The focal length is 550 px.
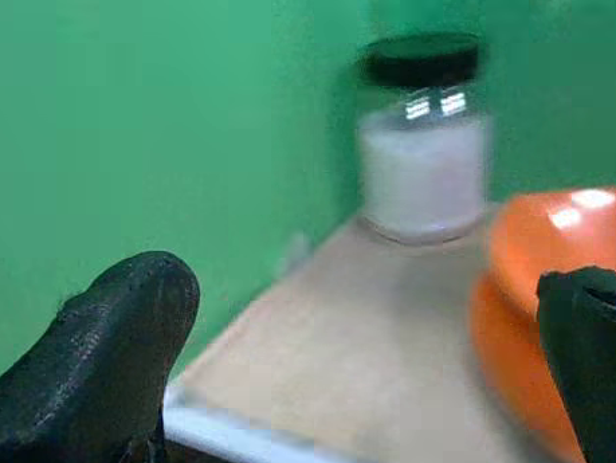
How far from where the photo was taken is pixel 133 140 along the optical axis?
0.292 metres

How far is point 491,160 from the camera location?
48.1cm

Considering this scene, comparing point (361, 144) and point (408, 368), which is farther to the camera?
point (361, 144)

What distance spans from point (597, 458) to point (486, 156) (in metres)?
0.392

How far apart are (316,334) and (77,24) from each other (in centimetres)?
22.3

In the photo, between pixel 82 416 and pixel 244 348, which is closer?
pixel 82 416

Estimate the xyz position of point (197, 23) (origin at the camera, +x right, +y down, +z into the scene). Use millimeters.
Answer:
(-63, -120, 316)

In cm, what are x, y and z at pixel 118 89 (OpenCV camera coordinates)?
(-9.6, -7.2, 28.1)

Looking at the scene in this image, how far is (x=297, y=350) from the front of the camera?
0.345m

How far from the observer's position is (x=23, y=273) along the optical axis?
0.836 ft

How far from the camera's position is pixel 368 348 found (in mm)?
339

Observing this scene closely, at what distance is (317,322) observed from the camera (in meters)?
0.367

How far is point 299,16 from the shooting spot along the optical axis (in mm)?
387

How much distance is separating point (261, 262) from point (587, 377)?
32.1cm

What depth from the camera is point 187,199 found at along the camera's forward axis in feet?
1.078

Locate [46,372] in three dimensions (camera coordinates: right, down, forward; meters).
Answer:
(-0.030, 0.016, 0.063)

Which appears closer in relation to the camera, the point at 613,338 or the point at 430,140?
the point at 613,338

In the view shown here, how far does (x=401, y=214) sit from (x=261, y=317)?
14.4 centimetres

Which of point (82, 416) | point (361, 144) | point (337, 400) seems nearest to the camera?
point (82, 416)

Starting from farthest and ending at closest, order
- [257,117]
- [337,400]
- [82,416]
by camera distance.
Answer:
[257,117], [337,400], [82,416]

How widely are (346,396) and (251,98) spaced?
19.7cm

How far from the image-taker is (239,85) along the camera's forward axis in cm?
35.0

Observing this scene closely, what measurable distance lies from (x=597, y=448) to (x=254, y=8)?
0.333m
